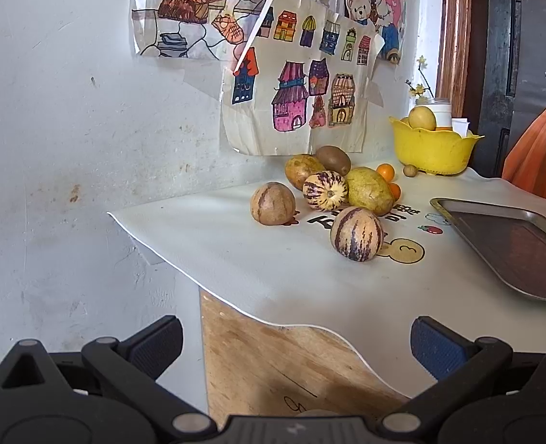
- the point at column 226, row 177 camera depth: 50.4 centimetres.
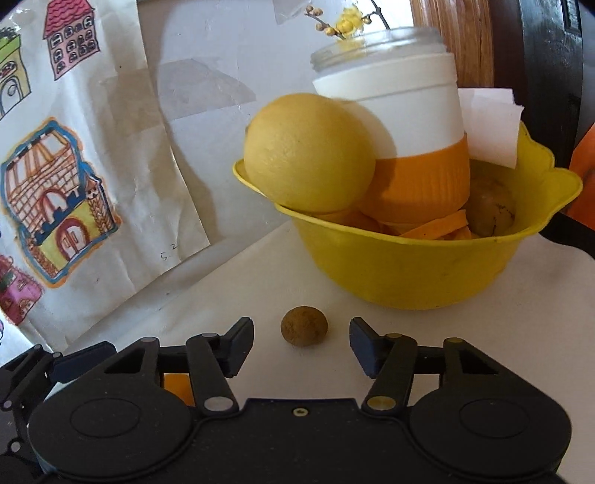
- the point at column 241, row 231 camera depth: 25.2 centimetres.
